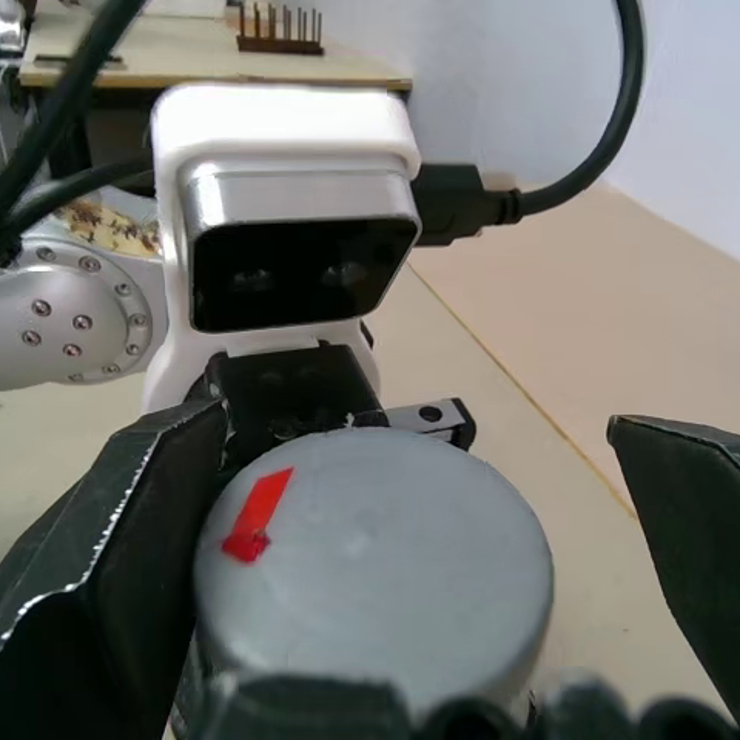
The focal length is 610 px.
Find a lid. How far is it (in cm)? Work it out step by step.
Pixel: (375, 543)
Edges: (202, 529), (552, 602)
Span in the image = √((552 − 202)² + (602 − 529)²) = 358 px
Actual span ≈ 4.7 cm
Distance from the camera = focal length × actual span / span in the image = 610 × 4.7 / 358 = 8.0 cm
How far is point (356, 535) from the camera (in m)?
0.081
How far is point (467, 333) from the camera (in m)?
0.512
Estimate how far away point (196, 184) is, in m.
0.104
